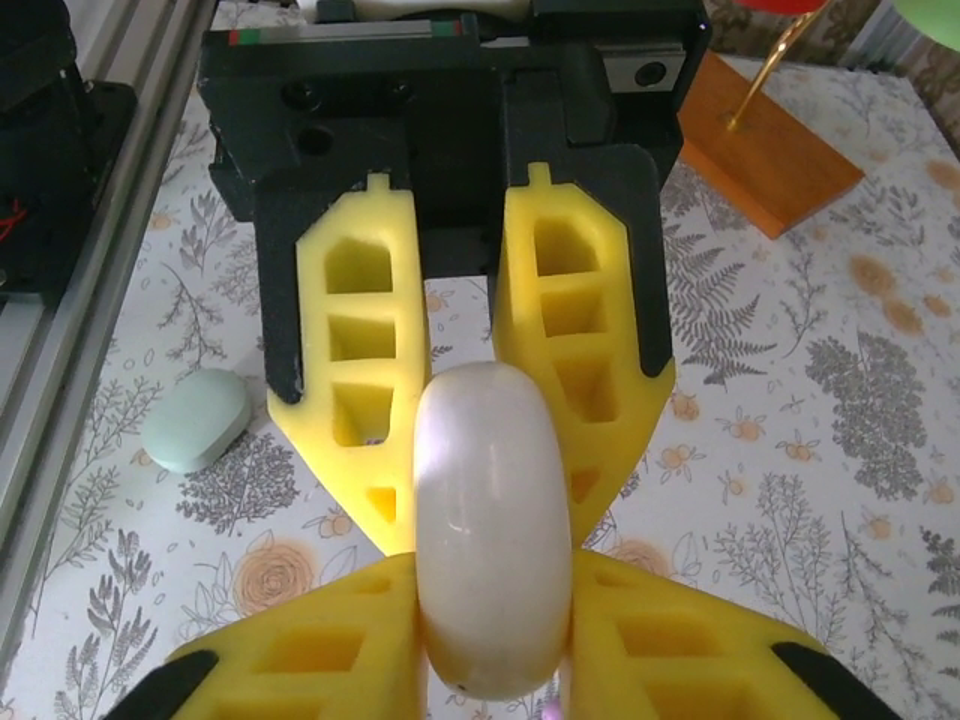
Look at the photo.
Based on the photo, is the mint case at column 198, row 420 narrow enough to grip with fingers that open to 9 centimeters?
yes
How does the mint case at column 198, row 420 compare with the white pebble-shaped charging case at column 492, row 525 in distance from the camera? Answer closer or farther.
farther
From the viewpoint of the camera, is the mint case at column 198, row 420 to the right or left of the white pebble-shaped charging case at column 492, row 525?
left
